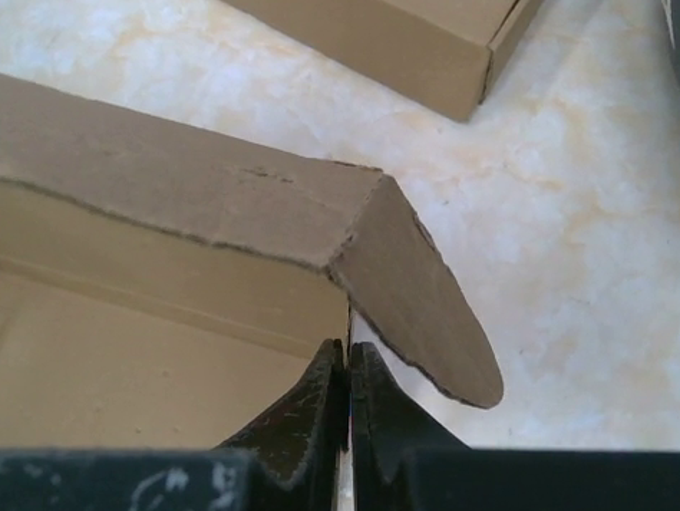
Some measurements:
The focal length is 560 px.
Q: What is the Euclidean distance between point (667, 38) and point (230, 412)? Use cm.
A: About 38.5 cm
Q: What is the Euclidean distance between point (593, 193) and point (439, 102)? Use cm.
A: About 11.7 cm
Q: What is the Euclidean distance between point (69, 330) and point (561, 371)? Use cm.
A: About 31.4 cm
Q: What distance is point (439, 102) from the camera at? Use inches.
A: About 14.9 in
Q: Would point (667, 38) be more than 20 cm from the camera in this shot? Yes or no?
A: Yes
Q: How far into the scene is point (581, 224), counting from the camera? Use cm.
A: About 35.7 cm
